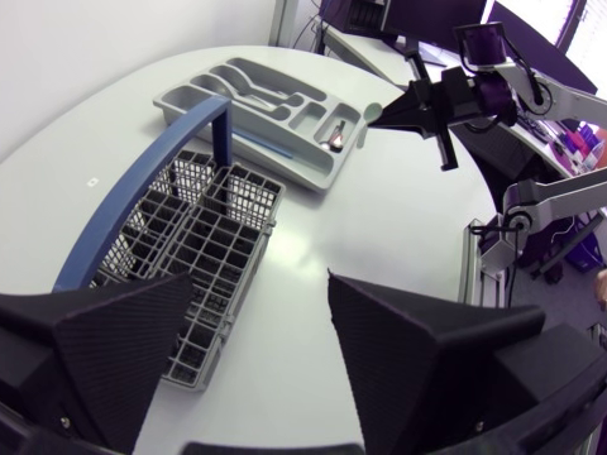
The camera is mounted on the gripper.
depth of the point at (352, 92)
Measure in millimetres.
719 millimetres from the camera.
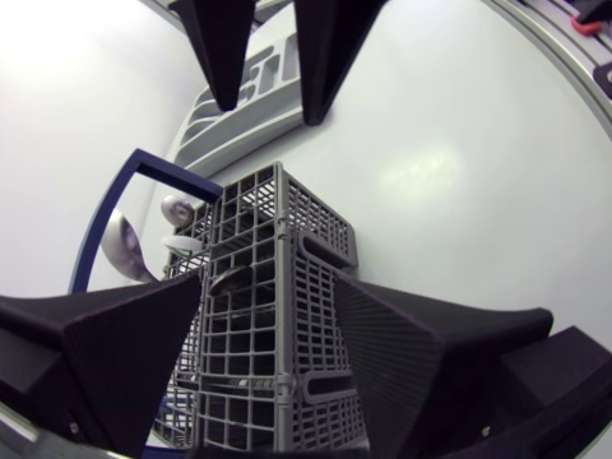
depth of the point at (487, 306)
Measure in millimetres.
189 millimetres from the camera.
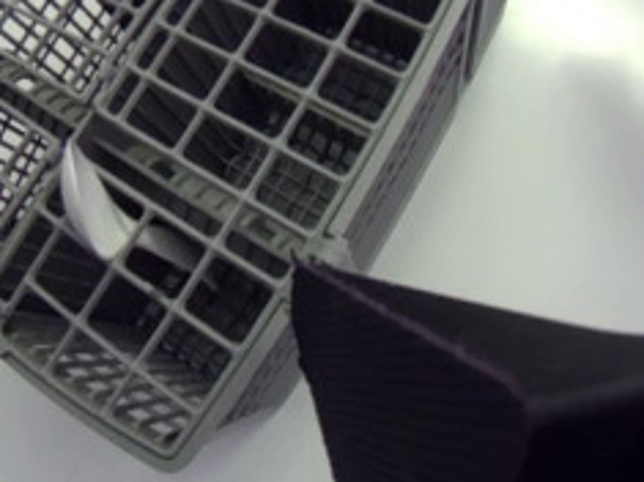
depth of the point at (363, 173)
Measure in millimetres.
142 millimetres from the camera.
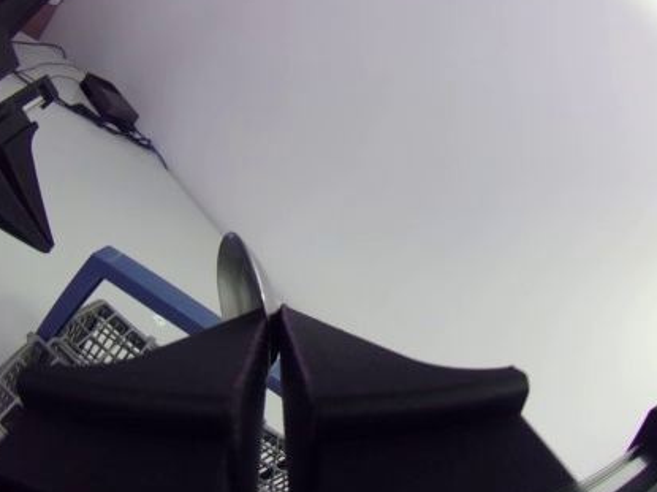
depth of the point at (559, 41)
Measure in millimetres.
608 millimetres from the camera.
